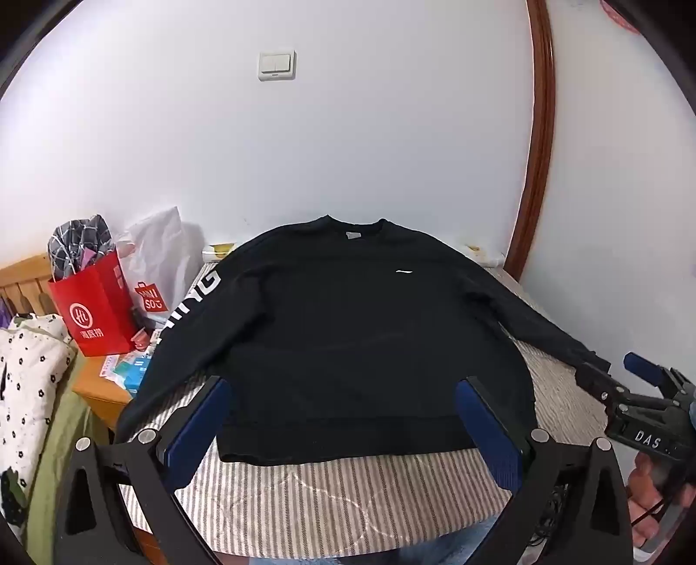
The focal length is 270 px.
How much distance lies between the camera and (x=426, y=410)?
1.032 feet

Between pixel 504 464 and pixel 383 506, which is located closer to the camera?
pixel 504 464

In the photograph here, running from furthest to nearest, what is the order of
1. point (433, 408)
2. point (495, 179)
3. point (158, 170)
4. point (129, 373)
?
point (495, 179) > point (158, 170) > point (129, 373) > point (433, 408)

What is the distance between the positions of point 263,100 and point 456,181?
0.566 m

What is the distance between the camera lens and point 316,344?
1.366 ft

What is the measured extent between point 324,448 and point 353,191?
1.939ft

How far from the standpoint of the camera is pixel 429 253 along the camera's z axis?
676mm

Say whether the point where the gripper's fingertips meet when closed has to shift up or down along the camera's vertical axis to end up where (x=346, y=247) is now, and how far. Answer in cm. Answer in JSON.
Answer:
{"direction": "up", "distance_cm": 16.9}

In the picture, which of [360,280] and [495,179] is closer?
[360,280]

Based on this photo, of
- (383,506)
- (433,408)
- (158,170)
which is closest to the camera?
(383,506)

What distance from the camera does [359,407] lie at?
0.320 metres

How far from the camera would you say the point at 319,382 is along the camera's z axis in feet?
1.146

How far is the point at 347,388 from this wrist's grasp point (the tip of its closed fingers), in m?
0.227

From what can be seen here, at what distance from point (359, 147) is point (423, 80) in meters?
0.271

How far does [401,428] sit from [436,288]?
36.7cm

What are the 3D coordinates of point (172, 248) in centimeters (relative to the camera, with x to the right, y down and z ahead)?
(-43.7, -13.5, 56.3)

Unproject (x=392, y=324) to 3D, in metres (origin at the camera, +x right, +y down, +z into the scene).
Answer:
(0.084, 0.040, 0.467)

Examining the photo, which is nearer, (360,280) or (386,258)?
(360,280)

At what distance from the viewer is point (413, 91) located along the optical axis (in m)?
0.511

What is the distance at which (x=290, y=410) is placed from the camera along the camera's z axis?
315 mm

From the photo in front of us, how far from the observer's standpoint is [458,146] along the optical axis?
0.604 meters

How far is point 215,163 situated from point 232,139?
0.243 ft

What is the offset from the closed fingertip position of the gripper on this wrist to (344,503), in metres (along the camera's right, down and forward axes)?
(0.000, 0.184, 0.098)

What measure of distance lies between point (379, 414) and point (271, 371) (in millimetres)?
162

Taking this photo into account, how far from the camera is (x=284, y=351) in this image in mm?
398

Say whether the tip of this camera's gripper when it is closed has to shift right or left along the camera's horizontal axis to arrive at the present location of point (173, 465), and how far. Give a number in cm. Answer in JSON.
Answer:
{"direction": "left", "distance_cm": 5.0}

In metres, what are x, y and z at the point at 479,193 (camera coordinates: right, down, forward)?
(0.408, -0.329, 0.687)
